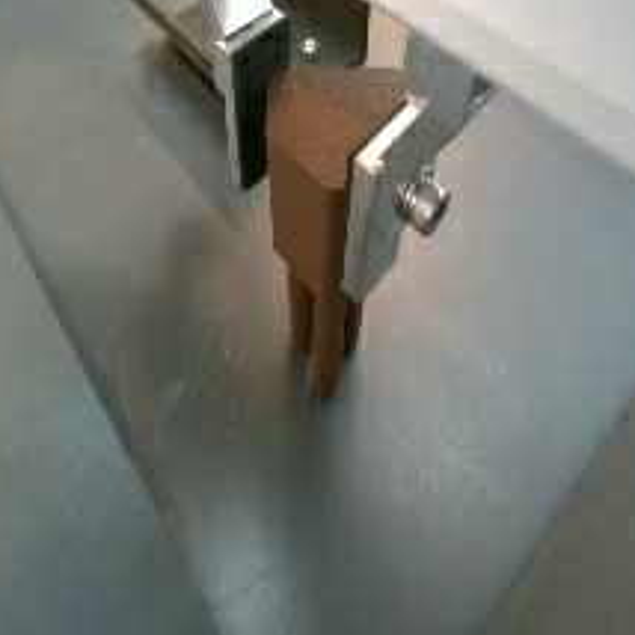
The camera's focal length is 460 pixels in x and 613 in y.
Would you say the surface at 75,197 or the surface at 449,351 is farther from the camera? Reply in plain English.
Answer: The surface at 75,197 is farther.
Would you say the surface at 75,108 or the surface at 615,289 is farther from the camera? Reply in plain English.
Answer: The surface at 75,108 is farther.
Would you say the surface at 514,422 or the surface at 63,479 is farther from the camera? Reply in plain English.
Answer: The surface at 514,422 is farther.
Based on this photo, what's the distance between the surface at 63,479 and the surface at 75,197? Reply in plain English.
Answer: They're about 14.8 centimeters apart.
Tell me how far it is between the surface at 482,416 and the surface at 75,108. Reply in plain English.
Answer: That's roughly 28.4 centimeters.
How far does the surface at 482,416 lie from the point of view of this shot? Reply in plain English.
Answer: It's 20.4 centimeters away.
